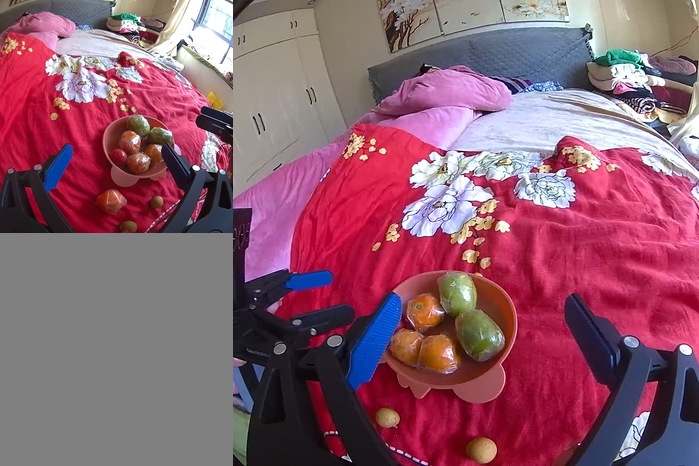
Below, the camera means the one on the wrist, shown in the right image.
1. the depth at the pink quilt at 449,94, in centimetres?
75.1 cm.
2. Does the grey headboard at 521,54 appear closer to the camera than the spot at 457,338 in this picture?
No.
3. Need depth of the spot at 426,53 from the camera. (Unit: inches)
58.8 in.
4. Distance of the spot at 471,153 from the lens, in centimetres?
52.2 cm.
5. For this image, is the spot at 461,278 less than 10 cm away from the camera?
No.
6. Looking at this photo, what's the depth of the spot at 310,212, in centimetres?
35.8 cm.
